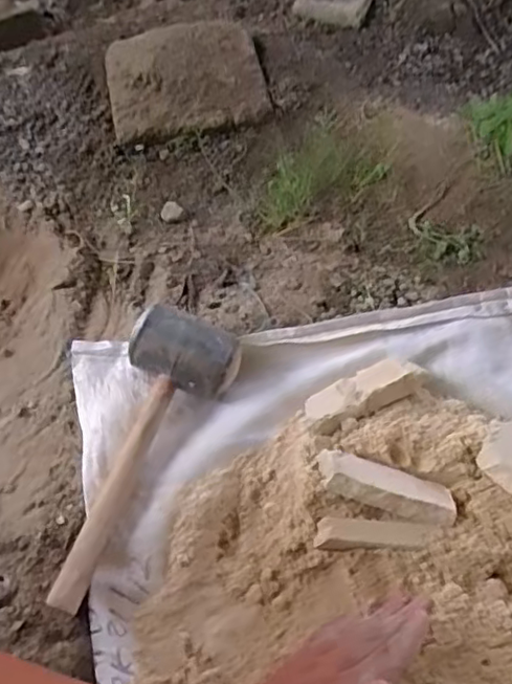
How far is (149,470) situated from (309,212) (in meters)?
0.382

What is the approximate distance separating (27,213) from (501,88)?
65.7cm

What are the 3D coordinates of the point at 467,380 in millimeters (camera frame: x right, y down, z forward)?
(198, 39, 639)

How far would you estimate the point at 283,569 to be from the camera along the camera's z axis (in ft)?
1.703

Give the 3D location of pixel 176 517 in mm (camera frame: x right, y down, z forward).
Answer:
(-68, 150, 532)

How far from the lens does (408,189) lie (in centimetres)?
79.7

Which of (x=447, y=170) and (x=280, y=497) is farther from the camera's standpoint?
(x=447, y=170)

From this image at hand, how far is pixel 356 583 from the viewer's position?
509 millimetres

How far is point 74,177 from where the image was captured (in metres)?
0.807

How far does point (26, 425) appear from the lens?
2.053 ft

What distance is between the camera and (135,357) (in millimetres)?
596

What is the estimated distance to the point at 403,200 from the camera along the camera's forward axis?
0.792m

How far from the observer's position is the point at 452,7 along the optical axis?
102.6 centimetres

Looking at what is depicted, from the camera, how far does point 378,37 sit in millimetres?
976

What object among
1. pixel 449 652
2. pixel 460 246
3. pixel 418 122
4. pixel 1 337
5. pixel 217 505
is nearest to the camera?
pixel 449 652

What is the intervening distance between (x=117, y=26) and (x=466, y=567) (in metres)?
0.948

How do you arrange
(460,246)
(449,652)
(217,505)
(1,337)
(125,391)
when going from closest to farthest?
(449,652) < (217,505) < (125,391) < (1,337) < (460,246)

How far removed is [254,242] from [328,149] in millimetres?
152

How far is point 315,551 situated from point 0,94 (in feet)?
2.607

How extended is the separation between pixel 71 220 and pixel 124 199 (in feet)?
0.227

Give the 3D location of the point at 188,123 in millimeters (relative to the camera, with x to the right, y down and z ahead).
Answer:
(-88, -272, 830)

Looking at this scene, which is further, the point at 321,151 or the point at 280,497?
the point at 321,151
